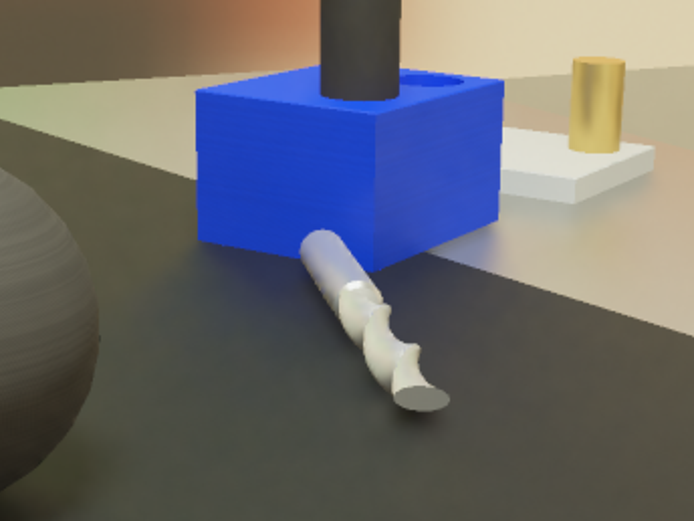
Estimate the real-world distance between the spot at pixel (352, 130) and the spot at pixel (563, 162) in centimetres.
Approximately 14cm.
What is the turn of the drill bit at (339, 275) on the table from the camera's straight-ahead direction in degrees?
Approximately 11°.
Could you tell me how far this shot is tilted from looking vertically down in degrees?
Approximately 75°.
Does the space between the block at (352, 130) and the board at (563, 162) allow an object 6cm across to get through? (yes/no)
No.
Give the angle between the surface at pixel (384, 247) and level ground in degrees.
Approximately 90°.
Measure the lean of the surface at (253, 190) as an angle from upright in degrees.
Approximately 0°.
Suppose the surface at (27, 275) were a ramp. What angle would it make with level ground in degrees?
Approximately 64°.
